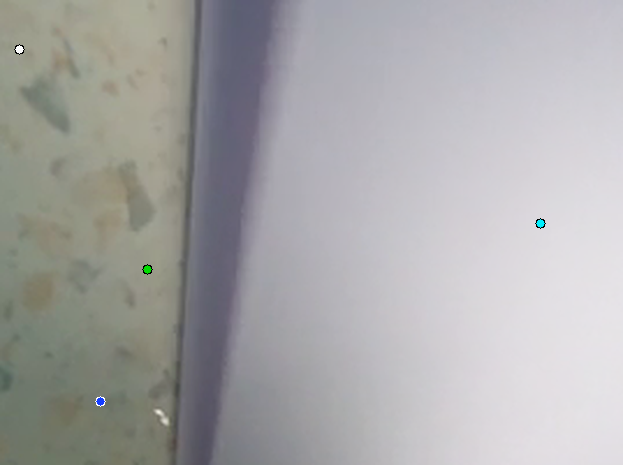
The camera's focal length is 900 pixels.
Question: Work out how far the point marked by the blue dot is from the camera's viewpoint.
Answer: Roughly 6.5 cm.

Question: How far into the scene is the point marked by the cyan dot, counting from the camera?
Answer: I'd estimate 9.3 cm.

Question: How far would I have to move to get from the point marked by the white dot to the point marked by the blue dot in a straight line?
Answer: 2.4 cm

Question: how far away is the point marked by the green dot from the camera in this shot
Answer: It's about 6.6 cm away.

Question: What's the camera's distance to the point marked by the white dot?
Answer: Around 5.7 cm.

